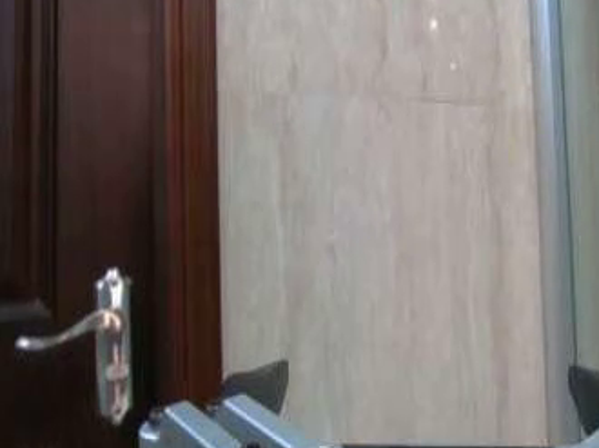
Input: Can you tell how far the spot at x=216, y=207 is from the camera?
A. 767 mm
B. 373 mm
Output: A.
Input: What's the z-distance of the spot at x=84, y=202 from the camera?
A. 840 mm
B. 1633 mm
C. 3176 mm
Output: A.
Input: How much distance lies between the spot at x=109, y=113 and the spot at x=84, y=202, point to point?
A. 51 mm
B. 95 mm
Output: B.
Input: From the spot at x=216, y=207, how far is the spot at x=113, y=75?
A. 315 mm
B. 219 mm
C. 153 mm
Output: B.
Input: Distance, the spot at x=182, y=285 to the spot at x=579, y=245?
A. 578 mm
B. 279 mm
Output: A.
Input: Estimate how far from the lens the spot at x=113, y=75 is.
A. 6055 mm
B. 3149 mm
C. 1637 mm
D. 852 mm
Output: D.
